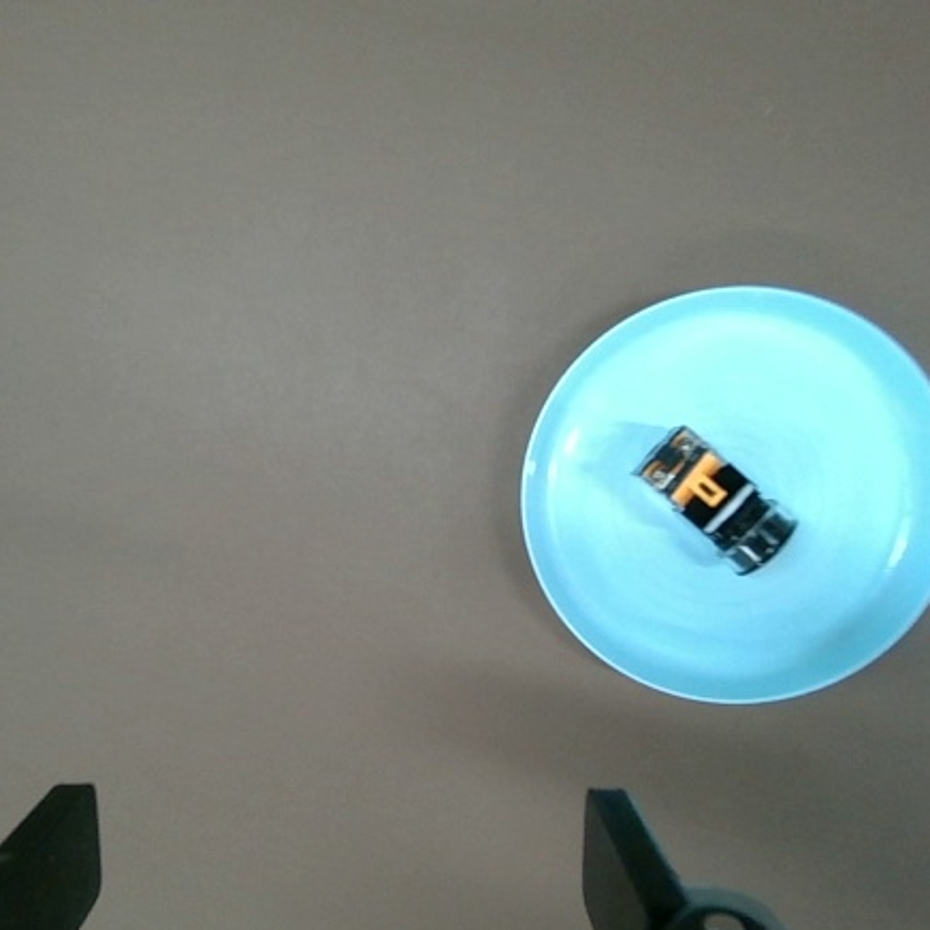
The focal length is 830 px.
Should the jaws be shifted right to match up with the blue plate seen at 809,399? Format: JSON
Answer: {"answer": true}
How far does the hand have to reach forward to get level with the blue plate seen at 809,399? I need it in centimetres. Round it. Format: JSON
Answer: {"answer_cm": 22}
